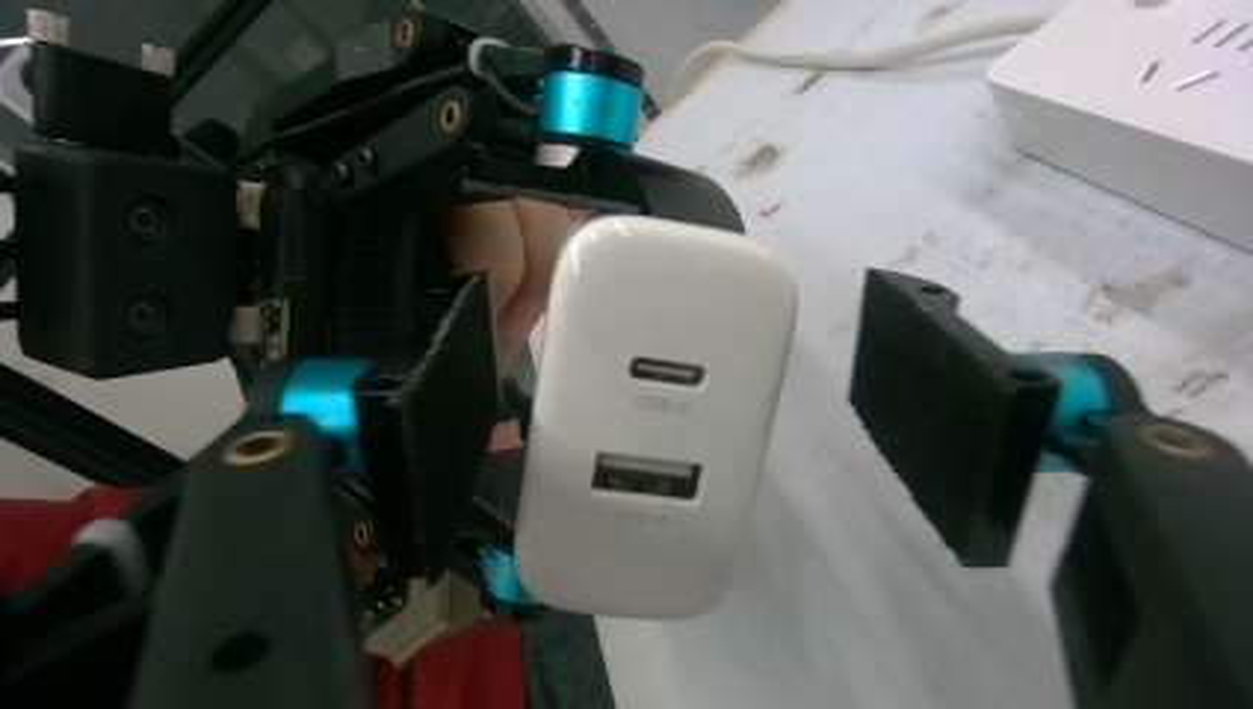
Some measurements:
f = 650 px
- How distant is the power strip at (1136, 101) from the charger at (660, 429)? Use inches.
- ~6.6 in
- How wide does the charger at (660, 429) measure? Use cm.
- ~2.6 cm
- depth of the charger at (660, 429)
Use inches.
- ~2.8 in
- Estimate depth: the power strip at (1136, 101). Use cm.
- ~16.0 cm
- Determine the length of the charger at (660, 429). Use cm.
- ~4.6 cm
